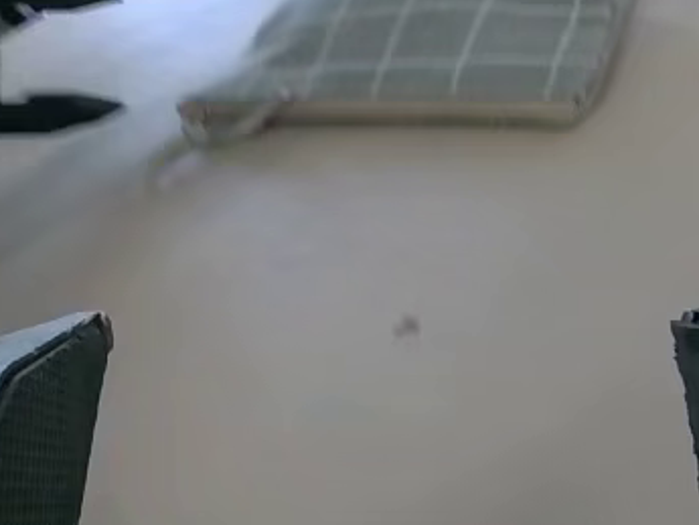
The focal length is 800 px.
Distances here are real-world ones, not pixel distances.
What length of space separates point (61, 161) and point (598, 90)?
30.5cm

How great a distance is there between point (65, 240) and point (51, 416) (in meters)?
0.334

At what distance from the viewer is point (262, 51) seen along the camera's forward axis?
453mm

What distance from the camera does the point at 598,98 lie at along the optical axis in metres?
0.324

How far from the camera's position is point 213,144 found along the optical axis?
41.3 cm

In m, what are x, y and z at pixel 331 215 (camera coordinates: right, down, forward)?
(-0.007, -0.019, 0.327)

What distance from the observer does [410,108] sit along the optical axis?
0.356 metres

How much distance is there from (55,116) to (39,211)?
5.2 centimetres

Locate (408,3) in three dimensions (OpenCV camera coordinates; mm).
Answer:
(29, -128, 395)

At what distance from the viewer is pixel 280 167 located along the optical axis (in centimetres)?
37.2

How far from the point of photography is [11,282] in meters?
0.384

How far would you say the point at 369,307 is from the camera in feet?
0.907

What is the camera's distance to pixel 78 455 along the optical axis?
0.088 metres

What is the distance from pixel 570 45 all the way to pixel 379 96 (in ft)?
0.282

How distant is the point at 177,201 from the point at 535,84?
0.173 meters

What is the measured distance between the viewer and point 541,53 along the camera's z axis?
13.34 inches

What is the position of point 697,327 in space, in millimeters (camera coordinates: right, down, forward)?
(41, 8, 96)

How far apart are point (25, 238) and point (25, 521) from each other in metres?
0.369
